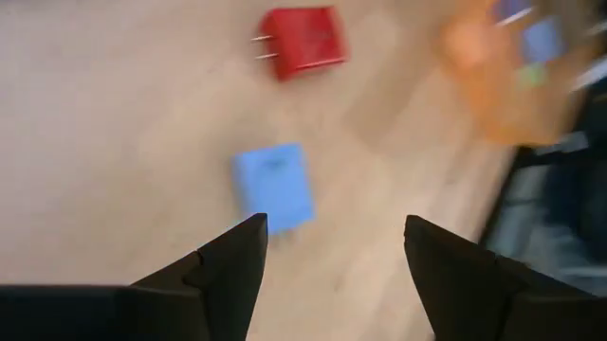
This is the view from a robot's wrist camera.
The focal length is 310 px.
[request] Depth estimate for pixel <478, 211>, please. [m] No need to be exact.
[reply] approx. 0.42 m
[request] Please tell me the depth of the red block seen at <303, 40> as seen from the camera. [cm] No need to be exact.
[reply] approx. 23 cm
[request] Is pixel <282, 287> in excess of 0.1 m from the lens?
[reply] yep
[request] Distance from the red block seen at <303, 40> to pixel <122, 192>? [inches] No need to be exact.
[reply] approx. 7 in
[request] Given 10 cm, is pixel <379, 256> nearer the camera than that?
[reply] nope
